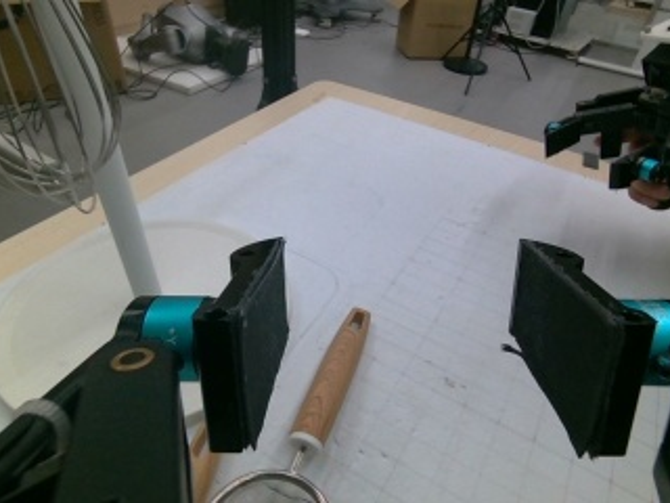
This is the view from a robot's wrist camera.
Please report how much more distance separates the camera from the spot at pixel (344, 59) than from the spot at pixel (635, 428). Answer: around 246.6 centimetres
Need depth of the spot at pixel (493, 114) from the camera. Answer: around 226.5 centimetres
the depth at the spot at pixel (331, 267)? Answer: around 40.6 centimetres
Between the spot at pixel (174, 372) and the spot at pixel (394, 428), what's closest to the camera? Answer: the spot at pixel (174, 372)
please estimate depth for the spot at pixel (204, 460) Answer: around 26.0 centimetres
